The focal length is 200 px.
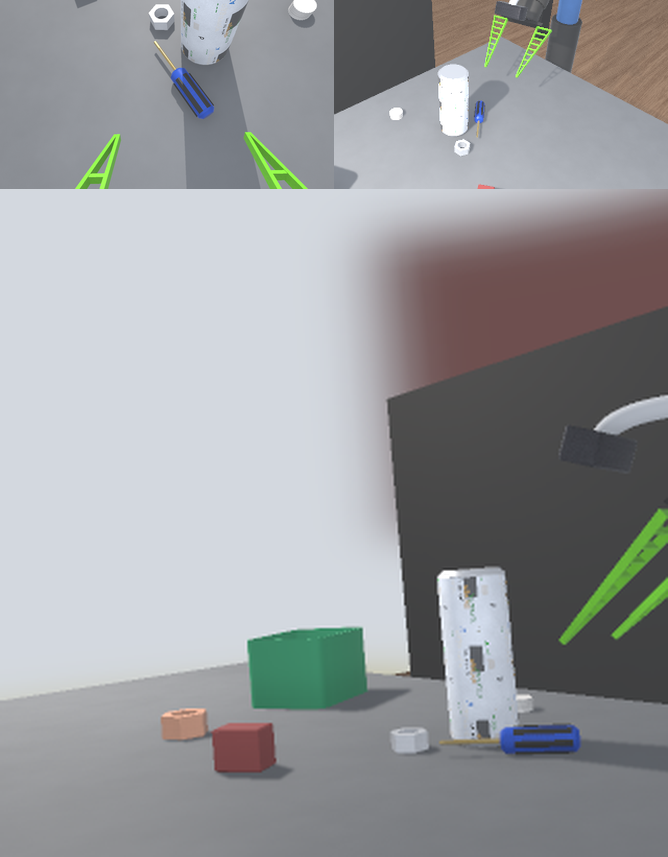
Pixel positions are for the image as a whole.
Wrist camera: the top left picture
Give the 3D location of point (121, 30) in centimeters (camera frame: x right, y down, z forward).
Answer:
(-5.6, -7.8, 23.9)

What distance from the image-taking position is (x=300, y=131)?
0.609 ft

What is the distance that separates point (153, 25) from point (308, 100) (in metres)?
0.186

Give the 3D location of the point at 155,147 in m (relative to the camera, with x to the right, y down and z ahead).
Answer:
(-0.011, 0.052, 0.190)

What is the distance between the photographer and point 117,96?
0.690 feet

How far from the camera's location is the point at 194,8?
0.466ft

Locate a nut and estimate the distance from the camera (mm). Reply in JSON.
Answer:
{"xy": [160, 12], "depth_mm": 236}

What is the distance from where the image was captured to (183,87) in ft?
0.620

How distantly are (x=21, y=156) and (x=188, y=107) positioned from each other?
17.3 centimetres

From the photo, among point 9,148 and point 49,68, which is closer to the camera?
point 9,148

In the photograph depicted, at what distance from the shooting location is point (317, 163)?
0.576 ft

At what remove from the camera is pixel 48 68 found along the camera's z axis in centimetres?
22.8

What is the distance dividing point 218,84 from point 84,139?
5.85 inches

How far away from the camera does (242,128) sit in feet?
0.624

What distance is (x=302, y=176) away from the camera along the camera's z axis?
173 millimetres

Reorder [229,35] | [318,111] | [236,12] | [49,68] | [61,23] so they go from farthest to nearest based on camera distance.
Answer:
[61,23] > [49,68] > [318,111] > [229,35] > [236,12]

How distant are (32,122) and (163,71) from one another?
14.8 centimetres

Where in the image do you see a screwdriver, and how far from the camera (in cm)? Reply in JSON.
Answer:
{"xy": [189, 89], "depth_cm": 18.7}

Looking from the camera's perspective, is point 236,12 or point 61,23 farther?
point 61,23

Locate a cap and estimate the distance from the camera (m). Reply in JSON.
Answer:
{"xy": [302, 9], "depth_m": 0.217}
